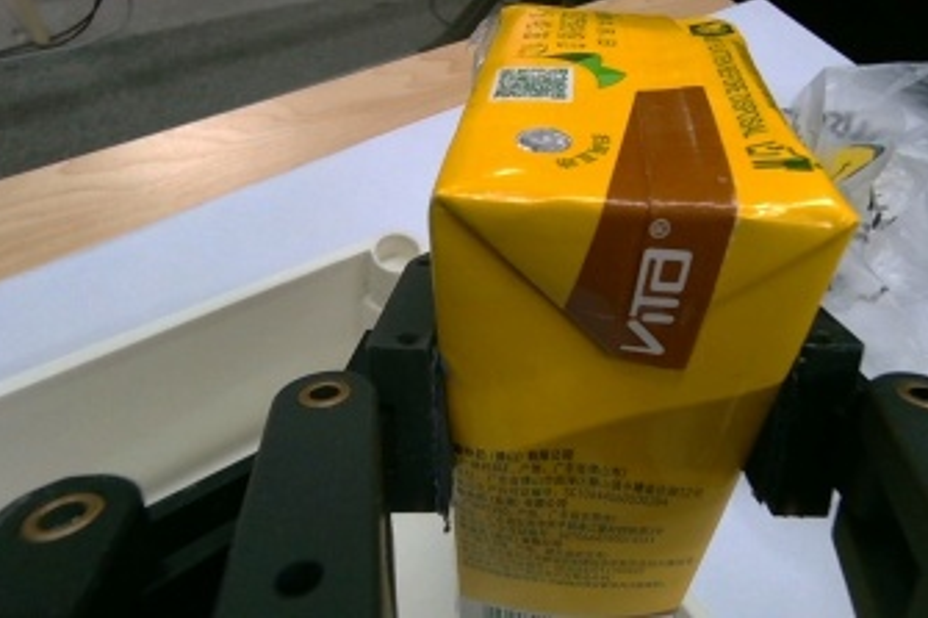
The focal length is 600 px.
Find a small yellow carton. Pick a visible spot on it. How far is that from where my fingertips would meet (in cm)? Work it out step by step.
Where the fingertips would meet: pixel (578, 319), depth ≈ 11.2 cm
Small yellow carton: pixel (644, 223), depth ≈ 6.0 cm
Forward = object depth − fingertip depth = 6.0 − 11.2 = -5.2 cm
Right of the fingertips ≈ 0.2 cm
Down from the fingertips ≈ -1.3 cm
Straight-line distance = √(forward² + right² + down²) = √((-5.2)² + 0.2² + (-1.3)²) = 5.4 cm
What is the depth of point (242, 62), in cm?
133.7
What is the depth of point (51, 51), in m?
1.225
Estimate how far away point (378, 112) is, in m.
0.391
